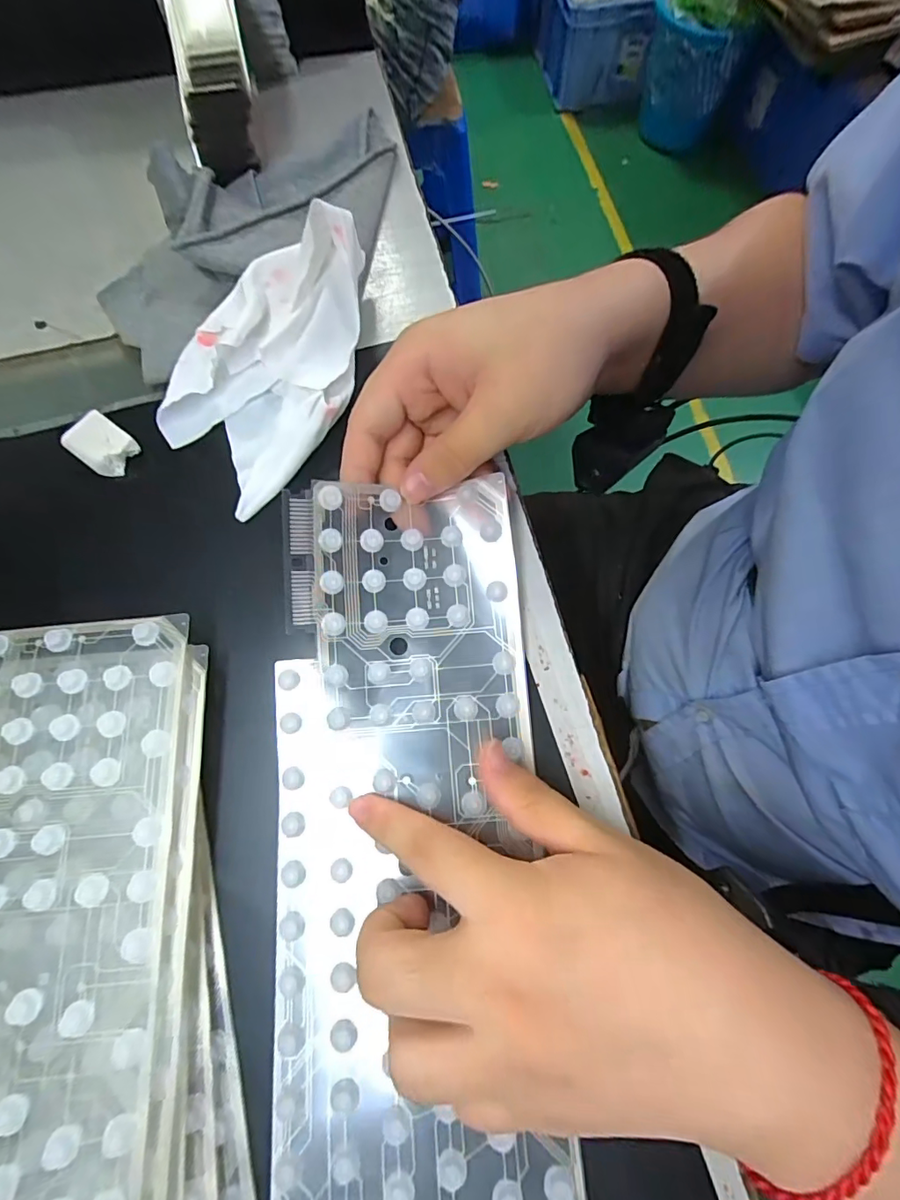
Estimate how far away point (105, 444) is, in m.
0.260
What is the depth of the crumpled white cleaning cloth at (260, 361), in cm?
26.4
